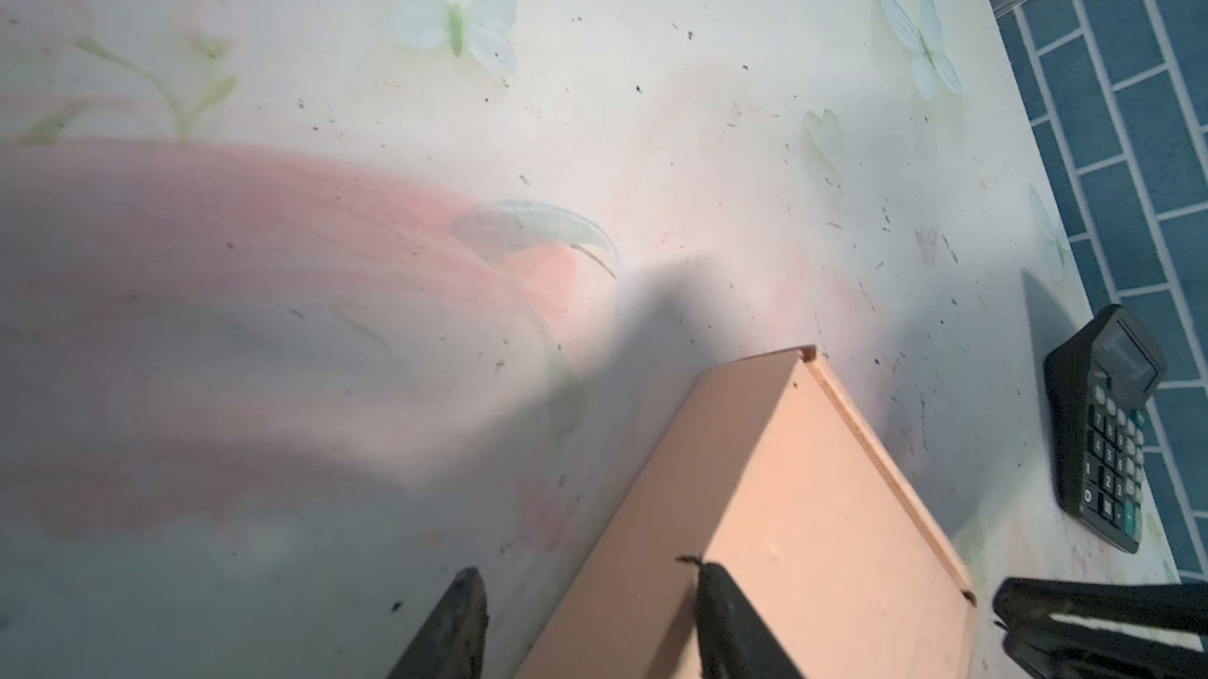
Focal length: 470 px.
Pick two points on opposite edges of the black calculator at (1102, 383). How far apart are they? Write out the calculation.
Real size ≈ 14.3 cm
Endpoints: (1082, 521), (1114, 305)
Size in the image = sqrt((1114 - 1082)^2 + (521 - 305)^2) = 218 px
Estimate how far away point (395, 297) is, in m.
0.122
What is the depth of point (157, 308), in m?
0.097
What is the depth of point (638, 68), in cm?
18.6
